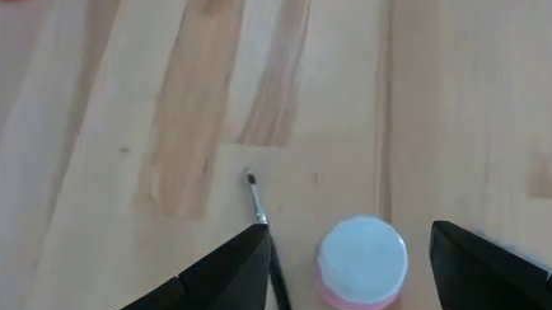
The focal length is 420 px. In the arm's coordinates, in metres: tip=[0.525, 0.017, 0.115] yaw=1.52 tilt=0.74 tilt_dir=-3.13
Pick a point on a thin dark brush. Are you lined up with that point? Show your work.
Thin dark brush: pixel (277, 282)
Where the gripper would land if lowered straight down: (353, 292)
Gap right in the image ≈ -0.040 m
Gap up in the image ≈ 0.005 m
Image right, in the arm's axes = (cos(yaw), sin(yaw)) = (cos(1.52), sin(1.52)) = (0.051, 0.999)
Image up, in the arm's axes = (-sin(yaw), cos(yaw)) = (-0.999, 0.051)
Move = gap right · image right + gap up · image up = -0.040 · (0.051, 0.999) + 0.005 · (-0.999, 0.051) = (-0.007, -0.040) m
Goal = tip + move = (0.525, 0.017) + (-0.007, -0.040) = (0.518, -0.023) m
Length of the move = √((-0.007)² + (-0.040)²) = 0.041 m
Lined up (within 0.02 m)? 0.041 ≥ 0.02, so no
